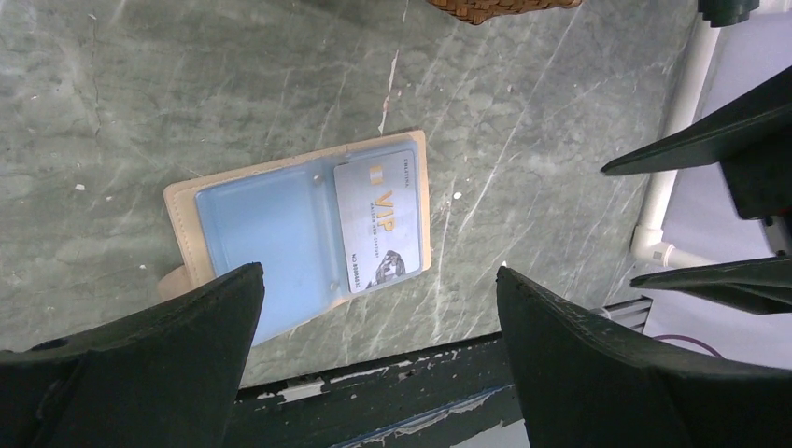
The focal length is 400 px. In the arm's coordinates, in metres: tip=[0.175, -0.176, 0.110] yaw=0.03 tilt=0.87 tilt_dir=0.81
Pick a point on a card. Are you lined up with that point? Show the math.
Card: pixel (377, 179)
Going straight down, the gripper lands at: (276, 219)
Error right in the image ≈ 0.065 m
Error up in the image ≈ 0.013 m
Image right, in the arm's axes = (cos(yaw), sin(yaw)) = (cos(0.03), sin(0.03)) = (1.000, 0.030)
Image up, in the arm's axes = (-sin(yaw), cos(yaw)) = (-0.030, 1.000)
Move = error right × image right + error up × image up = 0.065 × (1.000, 0.030) + 0.013 × (-0.030, 1.000) = (0.065, 0.015) m
New position = tip + move = (0.175, -0.176) + (0.065, 0.015) = (0.240, -0.161) m
Distance to move = √(0.065² + 0.015²) = 0.067 m
Lined up (within 0.02 m)? 0.067 ≥ 0.02, so no
